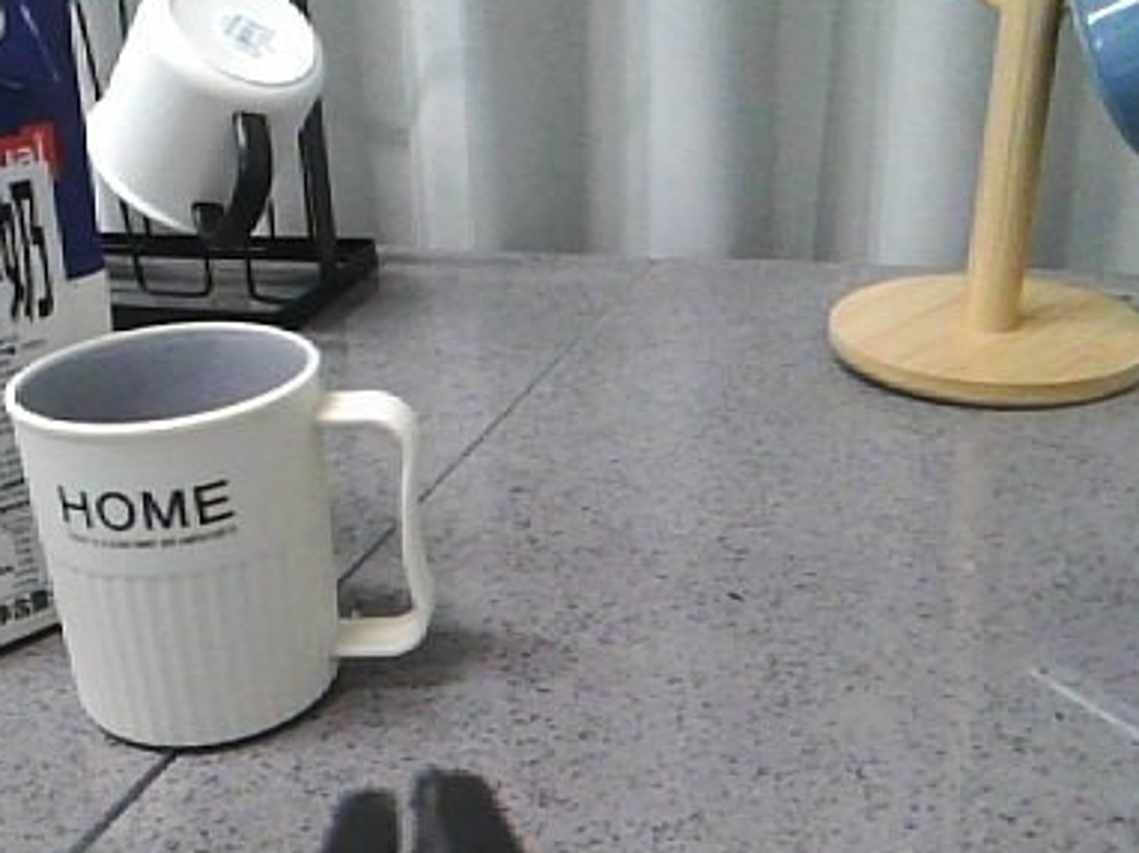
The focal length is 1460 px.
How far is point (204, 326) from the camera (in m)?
0.416
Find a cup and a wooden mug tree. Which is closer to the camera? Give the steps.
Cup: pixel (168, 439), depth ≈ 35.5 cm
Wooden mug tree: pixel (991, 335), depth ≈ 60.3 cm
Compare the depths: 35.5 < 60.3
Answer: cup
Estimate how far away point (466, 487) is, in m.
0.538
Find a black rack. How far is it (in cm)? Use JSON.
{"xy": [168, 275], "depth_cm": 79.4}
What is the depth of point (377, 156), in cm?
82.2
